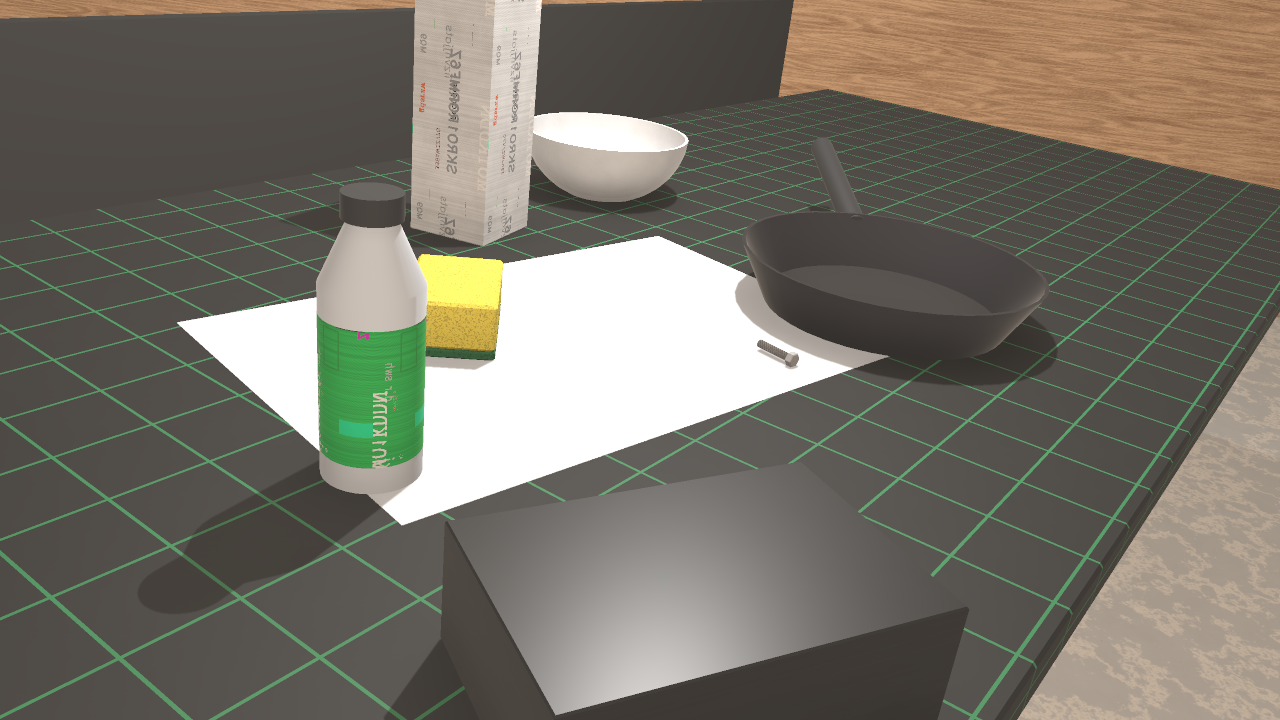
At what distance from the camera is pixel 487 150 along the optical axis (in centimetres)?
86.1

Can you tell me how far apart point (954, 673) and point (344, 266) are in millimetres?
327

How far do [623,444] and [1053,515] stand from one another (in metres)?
0.243

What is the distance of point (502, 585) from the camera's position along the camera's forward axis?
1.260ft

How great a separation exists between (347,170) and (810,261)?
472mm

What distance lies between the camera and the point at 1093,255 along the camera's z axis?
3.513 feet

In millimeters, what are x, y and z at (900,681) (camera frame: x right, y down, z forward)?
(99, 122, 403)

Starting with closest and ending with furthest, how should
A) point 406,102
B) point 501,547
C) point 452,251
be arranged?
point 501,547 < point 452,251 < point 406,102

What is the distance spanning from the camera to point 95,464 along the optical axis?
53.2 centimetres

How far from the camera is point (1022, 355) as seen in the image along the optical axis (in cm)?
80.2

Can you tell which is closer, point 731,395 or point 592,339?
point 731,395

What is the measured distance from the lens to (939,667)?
411 mm

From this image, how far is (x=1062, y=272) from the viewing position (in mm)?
1007

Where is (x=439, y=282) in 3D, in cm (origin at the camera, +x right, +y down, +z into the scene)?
(-13.3, -5.1, 70.3)

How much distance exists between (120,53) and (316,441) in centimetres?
57.2

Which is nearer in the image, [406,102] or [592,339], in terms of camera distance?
[592,339]

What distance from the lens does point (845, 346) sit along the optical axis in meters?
0.779

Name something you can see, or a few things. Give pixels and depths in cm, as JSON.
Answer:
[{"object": "sponge", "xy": [462, 306], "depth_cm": 67.4}, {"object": "bowl", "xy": [604, 165], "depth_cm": 99.7}]
